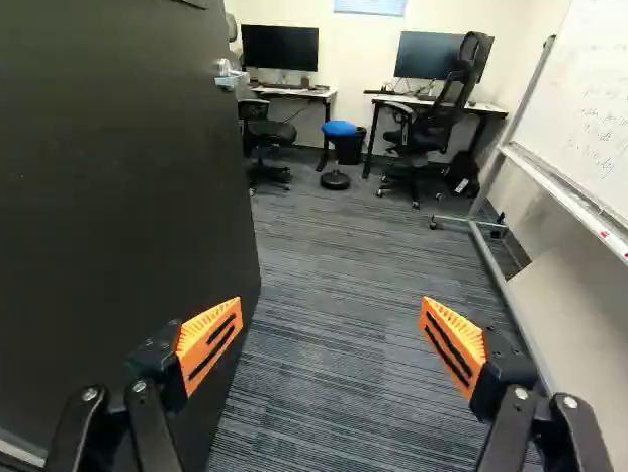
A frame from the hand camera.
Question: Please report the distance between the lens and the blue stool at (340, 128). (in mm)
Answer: 2152

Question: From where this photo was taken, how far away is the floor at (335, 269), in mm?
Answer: 1533

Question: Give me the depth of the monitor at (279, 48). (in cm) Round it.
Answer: 261

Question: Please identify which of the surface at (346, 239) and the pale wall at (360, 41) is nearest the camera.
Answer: surface at (346, 239)

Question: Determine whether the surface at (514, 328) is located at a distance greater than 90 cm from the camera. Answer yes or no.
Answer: yes

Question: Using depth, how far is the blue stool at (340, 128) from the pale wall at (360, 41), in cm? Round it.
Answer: 122

